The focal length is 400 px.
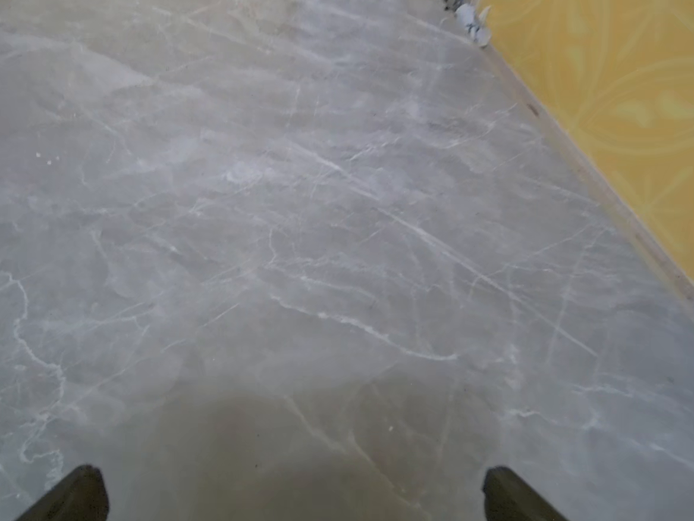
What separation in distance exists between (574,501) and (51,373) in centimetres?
20.5

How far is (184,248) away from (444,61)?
0.855 feet

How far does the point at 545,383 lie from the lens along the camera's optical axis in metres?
0.192

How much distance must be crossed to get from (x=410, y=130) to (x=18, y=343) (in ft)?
0.810

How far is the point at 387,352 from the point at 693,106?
0.272 metres

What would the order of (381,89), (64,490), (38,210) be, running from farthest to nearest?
(381,89), (38,210), (64,490)

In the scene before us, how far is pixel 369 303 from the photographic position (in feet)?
0.637

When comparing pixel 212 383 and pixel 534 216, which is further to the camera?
pixel 534 216

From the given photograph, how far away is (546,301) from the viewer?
21.9 centimetres

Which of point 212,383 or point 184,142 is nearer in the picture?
point 212,383

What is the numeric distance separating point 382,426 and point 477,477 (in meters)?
0.038

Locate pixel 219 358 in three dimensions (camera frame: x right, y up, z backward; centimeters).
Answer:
(-5.4, -3.8, -16.1)

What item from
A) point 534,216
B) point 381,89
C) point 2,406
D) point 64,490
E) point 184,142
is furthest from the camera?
point 381,89

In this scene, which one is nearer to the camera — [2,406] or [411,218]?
[2,406]

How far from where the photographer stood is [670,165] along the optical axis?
0.319m

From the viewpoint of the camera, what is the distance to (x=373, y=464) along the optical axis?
0.155 metres

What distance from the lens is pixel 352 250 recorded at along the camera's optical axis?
8.25 inches

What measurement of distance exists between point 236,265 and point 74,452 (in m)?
0.095

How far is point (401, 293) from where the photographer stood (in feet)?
0.661

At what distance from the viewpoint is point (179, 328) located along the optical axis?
0.164 m

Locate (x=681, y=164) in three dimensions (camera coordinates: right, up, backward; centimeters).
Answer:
(22.2, 6.1, -31.2)

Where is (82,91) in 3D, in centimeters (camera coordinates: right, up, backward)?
(-17.0, 10.2, -23.4)

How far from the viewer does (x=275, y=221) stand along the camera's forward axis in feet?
0.686
